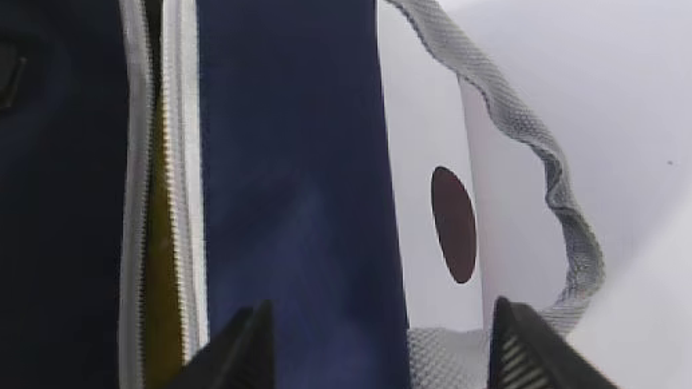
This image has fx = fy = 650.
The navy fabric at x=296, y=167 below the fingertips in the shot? No.
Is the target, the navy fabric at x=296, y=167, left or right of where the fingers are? Easy: left.
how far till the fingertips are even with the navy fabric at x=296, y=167 0.042 m ahead.
